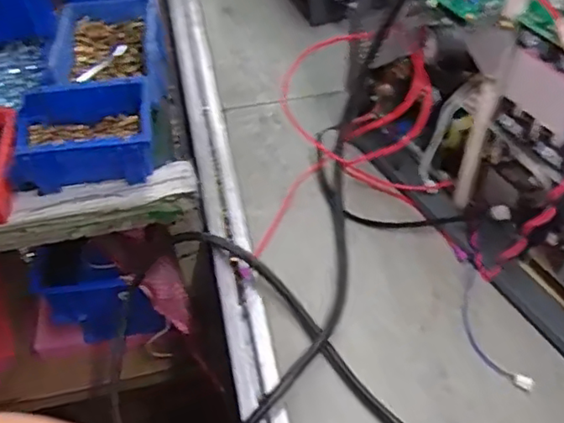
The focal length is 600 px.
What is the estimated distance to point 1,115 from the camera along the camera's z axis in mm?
703

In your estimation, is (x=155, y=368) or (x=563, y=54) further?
(x=155, y=368)

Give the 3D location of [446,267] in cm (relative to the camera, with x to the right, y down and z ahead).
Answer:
(17.0, 5.8, 61.6)

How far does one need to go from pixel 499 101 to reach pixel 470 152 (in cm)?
8.9

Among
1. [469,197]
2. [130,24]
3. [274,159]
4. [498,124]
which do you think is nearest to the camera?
[498,124]

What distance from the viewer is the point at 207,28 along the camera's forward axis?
3.141 ft

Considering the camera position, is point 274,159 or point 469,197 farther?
point 274,159

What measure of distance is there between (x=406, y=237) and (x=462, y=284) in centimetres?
7.7

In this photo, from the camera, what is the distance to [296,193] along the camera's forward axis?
694 mm

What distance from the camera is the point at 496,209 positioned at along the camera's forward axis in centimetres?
62.2

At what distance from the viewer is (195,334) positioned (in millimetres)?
909

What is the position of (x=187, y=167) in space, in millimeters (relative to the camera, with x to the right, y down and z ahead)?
(-111, -52, 712)

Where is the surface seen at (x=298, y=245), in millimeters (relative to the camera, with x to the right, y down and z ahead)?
(18, 37, 662)

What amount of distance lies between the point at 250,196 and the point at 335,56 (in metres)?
0.24

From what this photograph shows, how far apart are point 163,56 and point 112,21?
0.350ft

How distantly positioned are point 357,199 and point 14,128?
0.40 meters

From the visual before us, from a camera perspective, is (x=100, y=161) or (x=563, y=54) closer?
(x=563, y=54)

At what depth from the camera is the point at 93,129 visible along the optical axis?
0.71 m

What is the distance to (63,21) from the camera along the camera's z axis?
2.456 ft

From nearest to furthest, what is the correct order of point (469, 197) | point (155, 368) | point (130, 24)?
point (469, 197), point (130, 24), point (155, 368)

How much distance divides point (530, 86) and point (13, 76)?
607 mm

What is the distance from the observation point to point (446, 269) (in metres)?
0.61

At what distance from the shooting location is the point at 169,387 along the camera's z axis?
0.94 meters
